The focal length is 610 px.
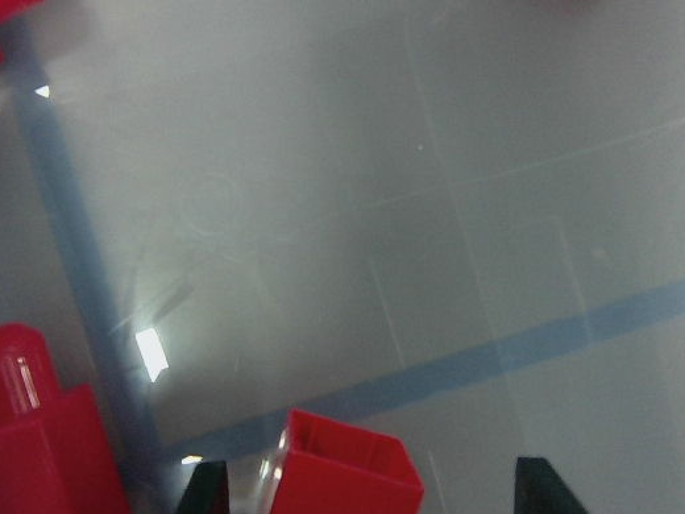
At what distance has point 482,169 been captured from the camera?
0.551ft

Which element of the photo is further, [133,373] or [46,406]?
[133,373]

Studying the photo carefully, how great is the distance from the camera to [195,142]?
0.159 metres

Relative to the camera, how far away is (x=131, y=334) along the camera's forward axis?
0.517 ft

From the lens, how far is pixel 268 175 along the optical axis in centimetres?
16.2

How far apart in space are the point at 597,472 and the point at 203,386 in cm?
11.2

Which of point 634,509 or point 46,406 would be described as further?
point 634,509

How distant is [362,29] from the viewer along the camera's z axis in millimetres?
163

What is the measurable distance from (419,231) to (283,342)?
0.047 metres

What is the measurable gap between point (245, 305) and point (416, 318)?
0.152 feet

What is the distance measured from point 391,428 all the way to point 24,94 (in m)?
0.130

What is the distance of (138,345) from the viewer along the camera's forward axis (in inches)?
6.22

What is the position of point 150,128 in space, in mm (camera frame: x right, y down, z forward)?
(-50, -33, 158)

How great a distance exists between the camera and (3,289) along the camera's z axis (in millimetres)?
154

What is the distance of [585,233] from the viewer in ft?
0.563

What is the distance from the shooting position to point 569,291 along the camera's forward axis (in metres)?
0.171

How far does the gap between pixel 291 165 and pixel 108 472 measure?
8.9cm

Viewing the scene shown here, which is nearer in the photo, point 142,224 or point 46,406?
point 46,406

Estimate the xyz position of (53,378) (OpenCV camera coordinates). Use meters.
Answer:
(-0.066, 0.028, 0.137)

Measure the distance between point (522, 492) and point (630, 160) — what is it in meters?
0.095

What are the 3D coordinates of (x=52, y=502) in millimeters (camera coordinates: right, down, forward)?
(-59, 50, 122)
